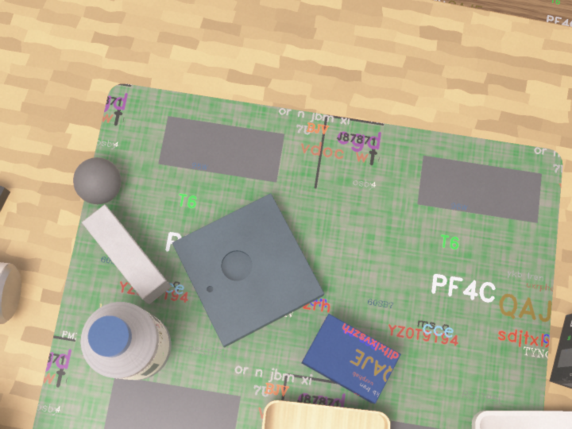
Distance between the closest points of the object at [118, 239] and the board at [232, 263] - 1.8 cm
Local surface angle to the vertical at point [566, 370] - 0°
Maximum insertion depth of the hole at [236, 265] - 0.5 cm
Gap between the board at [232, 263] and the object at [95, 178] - 6.8 cm
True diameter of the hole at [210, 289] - 0.6 cm
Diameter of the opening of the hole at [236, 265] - 2.8 cm
